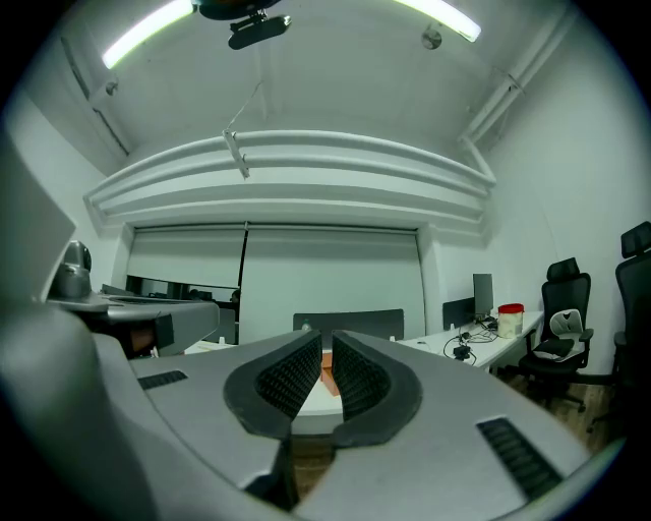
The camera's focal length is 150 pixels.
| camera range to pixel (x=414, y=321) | 1304 millimeters |
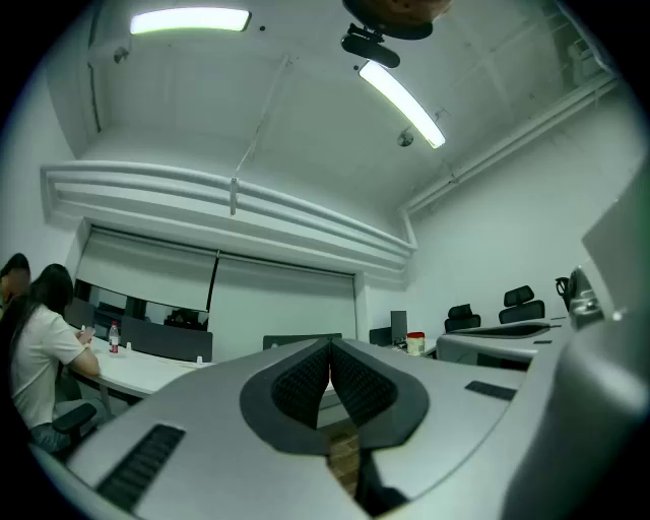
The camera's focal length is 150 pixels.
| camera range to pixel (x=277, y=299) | 1642 millimeters |
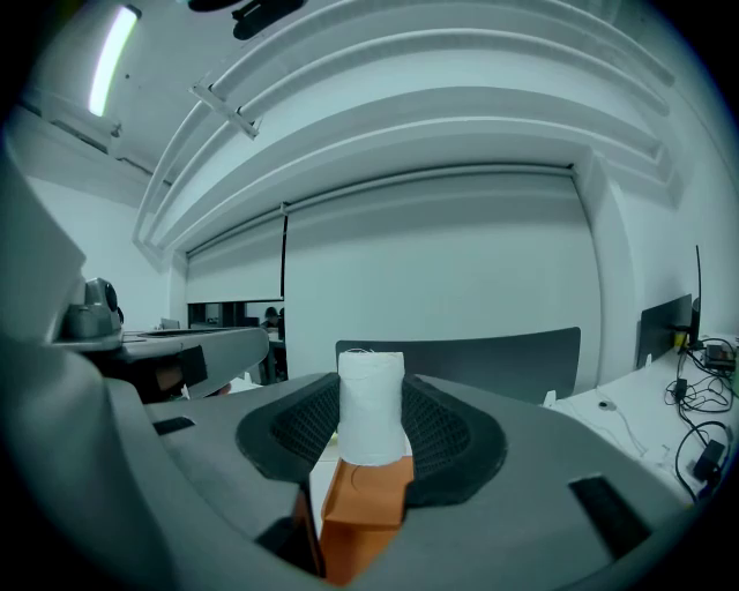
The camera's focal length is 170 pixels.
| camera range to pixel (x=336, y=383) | 102 millimeters |
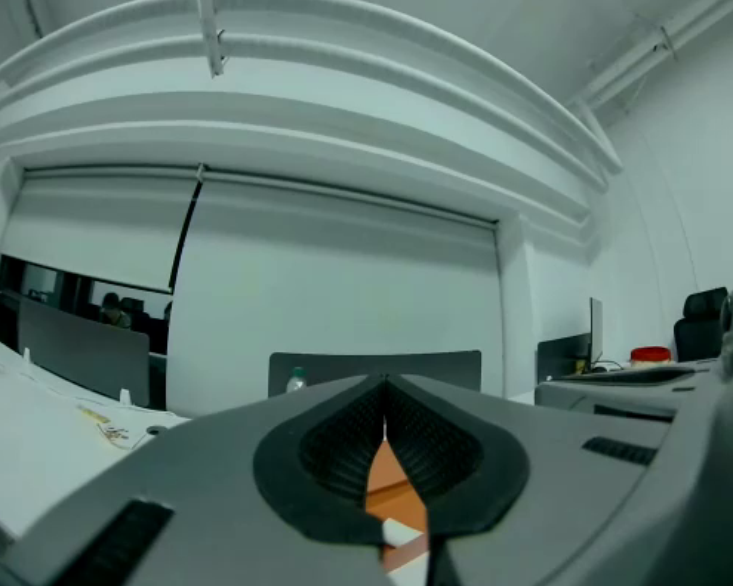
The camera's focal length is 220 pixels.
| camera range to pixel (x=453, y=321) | 1162 millimeters |
